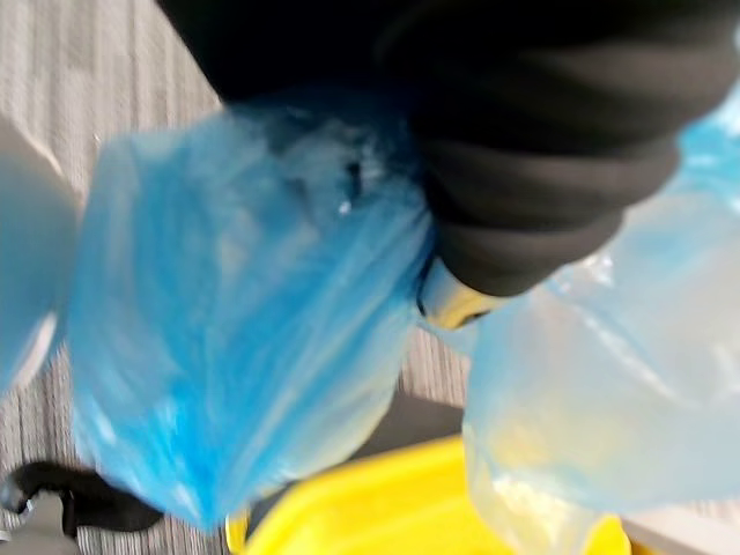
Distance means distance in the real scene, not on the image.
Q1. Work out how far the spot at column 716, row 251 is from the spot at column 645, row 350.
A1. approximately 0.048 m

Q2. Report the point-to-point distance between the spot at column 642, row 22 and the spot at column 560, row 322.
A2. approximately 0.102 m

Q3. From where this photo was taken, how far away is the spot at column 645, row 350?
A3. approximately 0.130 m

Q4. Is the spot at column 128, row 95 more in the foreground than the spot at column 560, row 322?
A4. nope

Q5. Where along the depth axis is the spot at column 132, row 369, counting from the camera?
A5. approximately 0.073 m

Q6. How far off is the spot at column 716, row 251 from whoever took this picture?
A6. approximately 0.133 m

